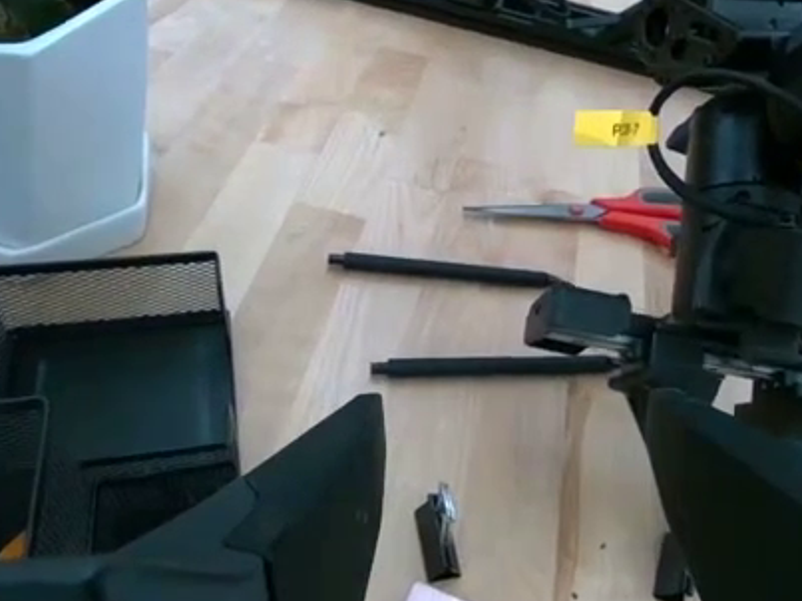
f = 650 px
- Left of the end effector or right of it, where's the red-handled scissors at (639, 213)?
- I'm going with right.
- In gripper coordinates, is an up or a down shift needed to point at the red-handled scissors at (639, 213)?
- You'd move down.
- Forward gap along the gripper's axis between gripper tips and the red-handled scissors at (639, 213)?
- The red-handled scissors at (639, 213) is 352 millimeters ahead.
